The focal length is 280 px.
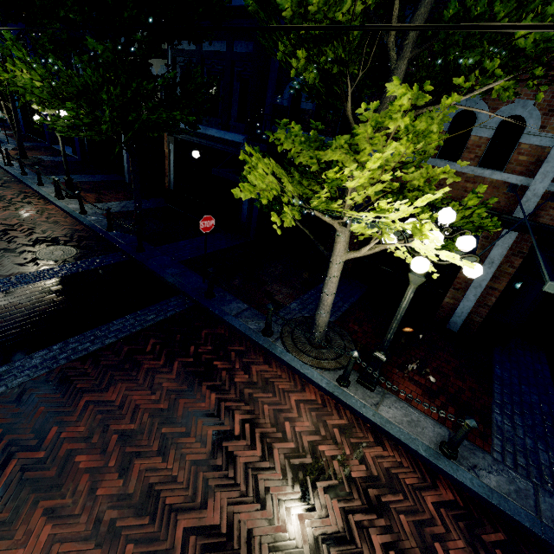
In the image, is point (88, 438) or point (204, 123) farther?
point (204, 123)

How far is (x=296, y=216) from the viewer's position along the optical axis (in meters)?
3.77

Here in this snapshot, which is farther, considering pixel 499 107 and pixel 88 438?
pixel 499 107

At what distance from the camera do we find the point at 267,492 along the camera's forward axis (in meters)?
3.89

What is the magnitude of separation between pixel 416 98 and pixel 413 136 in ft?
1.53

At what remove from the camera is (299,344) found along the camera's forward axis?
6430 millimetres

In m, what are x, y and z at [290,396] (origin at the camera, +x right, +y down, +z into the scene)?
(0.26, 2.29, 5.34)

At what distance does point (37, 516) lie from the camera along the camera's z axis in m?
3.27

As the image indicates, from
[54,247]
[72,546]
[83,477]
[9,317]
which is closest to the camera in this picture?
[72,546]

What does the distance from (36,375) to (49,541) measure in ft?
8.72

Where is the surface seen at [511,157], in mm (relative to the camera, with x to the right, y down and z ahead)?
(5425, -2758, 6418)

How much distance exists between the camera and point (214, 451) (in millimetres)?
4234

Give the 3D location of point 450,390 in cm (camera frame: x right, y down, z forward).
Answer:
(376, 247, 601)

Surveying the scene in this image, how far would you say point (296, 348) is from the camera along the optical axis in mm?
6289

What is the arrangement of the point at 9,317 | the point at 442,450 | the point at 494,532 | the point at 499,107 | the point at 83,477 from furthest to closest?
the point at 499,107 → the point at 9,317 → the point at 442,450 → the point at 494,532 → the point at 83,477

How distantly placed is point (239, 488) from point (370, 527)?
1836 millimetres

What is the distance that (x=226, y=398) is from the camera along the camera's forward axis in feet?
16.6

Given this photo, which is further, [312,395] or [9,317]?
[9,317]

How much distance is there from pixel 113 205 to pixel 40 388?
963 cm

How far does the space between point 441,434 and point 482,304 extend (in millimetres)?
4317

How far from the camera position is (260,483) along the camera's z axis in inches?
156

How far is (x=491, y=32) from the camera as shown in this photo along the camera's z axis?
14.8 feet

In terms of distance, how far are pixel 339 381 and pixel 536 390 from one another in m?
4.87
